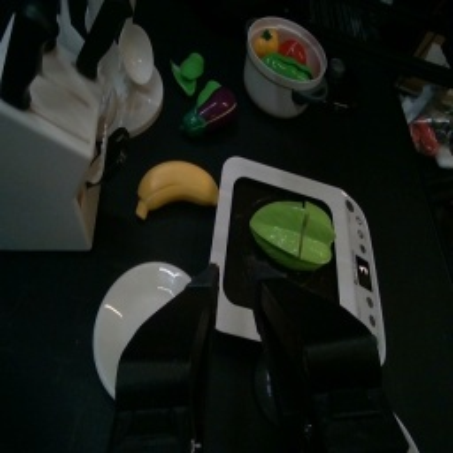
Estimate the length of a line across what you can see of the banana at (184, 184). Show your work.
Real size ~ 7.7 cm
Edges: (139, 193), (212, 180)
Size in pixels = sqrt((212 - 139)**2 + (193 - 180)**2) = 74 px
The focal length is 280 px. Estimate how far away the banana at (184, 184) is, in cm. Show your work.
Distance from the camera = focal length * real size / size in pixels = 280 * 7.7 / 74 = 29.1 cm
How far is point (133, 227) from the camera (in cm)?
28.2
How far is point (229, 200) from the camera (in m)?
0.289
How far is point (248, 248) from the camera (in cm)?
26.9
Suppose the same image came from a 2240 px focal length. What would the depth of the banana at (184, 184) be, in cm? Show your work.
Distance from the camera = focal length * real size / size in pixels = 2240 * 7.7 / 74 = 233.1 cm
